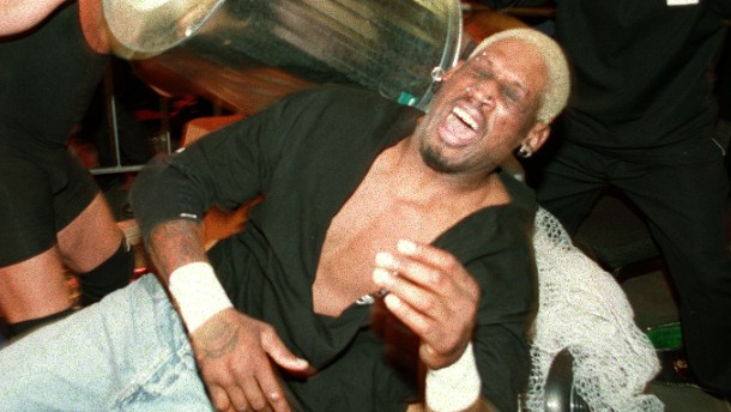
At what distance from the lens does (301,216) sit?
76.8 inches

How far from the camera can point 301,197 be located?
1964 millimetres

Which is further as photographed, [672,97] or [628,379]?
[672,97]

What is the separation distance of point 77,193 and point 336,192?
0.98 meters

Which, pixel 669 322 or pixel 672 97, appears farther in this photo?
pixel 669 322

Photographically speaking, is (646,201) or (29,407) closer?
(29,407)

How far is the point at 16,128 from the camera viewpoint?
79.4 inches

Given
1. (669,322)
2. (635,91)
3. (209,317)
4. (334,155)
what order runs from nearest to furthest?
1. (209,317)
2. (334,155)
3. (635,91)
4. (669,322)

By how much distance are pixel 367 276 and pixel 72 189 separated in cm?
108

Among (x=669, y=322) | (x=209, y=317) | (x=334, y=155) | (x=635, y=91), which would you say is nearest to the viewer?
(x=209, y=317)

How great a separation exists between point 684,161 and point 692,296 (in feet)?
1.67

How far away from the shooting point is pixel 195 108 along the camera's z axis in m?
5.58

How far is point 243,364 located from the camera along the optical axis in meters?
1.61

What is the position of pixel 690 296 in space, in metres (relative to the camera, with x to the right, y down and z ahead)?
(1.21, 0.33, 2.79)

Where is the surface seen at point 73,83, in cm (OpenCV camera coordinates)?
(-82, -35, 206)

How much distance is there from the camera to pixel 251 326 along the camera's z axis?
1.66 metres

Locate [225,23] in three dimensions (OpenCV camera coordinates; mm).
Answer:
(-376, -491, 1962)

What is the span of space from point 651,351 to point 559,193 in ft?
2.91

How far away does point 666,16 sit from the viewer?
2.59m

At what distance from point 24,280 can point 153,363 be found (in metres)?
0.49

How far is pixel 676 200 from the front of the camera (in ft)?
8.86

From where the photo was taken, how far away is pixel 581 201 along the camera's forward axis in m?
3.00

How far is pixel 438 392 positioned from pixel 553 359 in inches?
27.4
